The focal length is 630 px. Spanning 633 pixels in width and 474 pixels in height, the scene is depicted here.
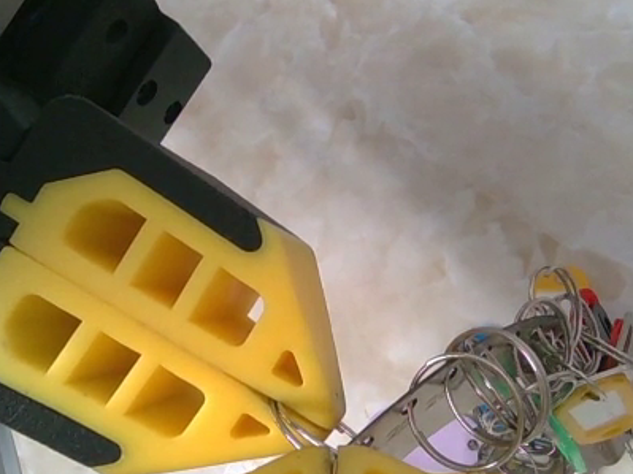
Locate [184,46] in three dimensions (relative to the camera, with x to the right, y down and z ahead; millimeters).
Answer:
(-31, -45, 147)

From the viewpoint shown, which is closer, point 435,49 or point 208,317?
point 208,317

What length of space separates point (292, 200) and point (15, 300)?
23.4cm

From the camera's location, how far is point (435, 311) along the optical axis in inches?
10.52

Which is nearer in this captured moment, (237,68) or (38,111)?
(38,111)

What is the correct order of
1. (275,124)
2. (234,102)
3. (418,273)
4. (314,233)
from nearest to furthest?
(418,273), (314,233), (275,124), (234,102)

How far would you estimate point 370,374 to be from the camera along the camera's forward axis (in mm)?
269

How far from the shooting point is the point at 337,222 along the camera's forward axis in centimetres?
31.1

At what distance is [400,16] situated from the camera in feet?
1.148

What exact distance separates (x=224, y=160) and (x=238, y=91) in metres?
0.050

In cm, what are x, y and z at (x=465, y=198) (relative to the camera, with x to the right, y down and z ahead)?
(6.8, -1.7, 28.3)

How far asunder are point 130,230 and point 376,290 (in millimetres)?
188

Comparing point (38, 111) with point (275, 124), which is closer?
point (38, 111)

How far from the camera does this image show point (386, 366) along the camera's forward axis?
0.876 ft

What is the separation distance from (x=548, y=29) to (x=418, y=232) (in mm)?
120

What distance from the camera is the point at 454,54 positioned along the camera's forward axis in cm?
32.1

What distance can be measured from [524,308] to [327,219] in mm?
112

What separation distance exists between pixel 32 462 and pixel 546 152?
1.008 ft

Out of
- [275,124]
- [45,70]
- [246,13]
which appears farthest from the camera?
[246,13]

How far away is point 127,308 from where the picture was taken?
3.99 inches

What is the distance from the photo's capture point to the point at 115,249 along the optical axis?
0.107 meters

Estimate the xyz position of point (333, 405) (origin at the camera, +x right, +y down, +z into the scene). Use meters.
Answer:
(0.003, 0.029, 0.109)

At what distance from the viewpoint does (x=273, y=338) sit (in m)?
0.105
